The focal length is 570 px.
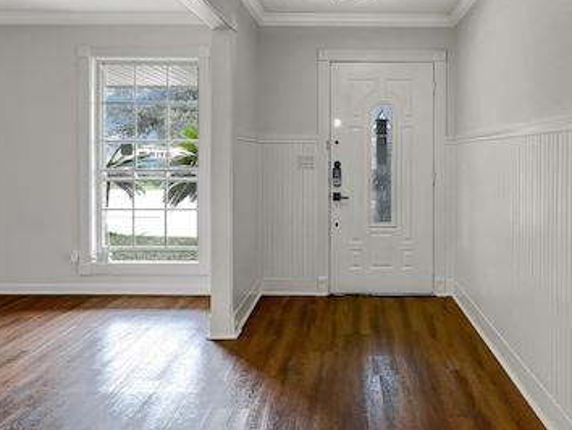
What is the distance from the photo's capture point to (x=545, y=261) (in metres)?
2.63

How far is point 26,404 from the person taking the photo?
3.14 metres

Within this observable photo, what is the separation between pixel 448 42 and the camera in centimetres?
503

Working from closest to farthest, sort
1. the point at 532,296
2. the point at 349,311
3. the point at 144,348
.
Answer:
the point at 532,296, the point at 144,348, the point at 349,311

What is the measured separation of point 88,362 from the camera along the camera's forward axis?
3750 millimetres

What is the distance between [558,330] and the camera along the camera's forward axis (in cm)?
244

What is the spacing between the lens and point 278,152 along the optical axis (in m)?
5.28

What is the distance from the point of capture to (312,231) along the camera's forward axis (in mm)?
5271

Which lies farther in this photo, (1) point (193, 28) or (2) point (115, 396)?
(1) point (193, 28)

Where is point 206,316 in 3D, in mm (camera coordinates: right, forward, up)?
(-630, 4757, -816)

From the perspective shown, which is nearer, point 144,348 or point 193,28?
point 144,348

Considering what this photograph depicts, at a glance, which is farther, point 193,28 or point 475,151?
point 193,28

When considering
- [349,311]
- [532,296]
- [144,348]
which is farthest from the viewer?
[349,311]

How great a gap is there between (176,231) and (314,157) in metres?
1.52

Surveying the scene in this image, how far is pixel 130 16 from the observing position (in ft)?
17.7

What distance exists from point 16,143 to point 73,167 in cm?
56

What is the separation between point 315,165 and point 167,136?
147 cm

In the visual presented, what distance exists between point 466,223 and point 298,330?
1.62m

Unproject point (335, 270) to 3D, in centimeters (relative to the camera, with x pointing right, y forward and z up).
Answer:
(47, 529, -52)

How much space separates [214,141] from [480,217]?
6.54 ft

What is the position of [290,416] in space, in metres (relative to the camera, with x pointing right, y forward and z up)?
(0.03, 2.82, -0.98)

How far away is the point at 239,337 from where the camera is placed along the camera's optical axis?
13.6ft

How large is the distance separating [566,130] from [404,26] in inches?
120
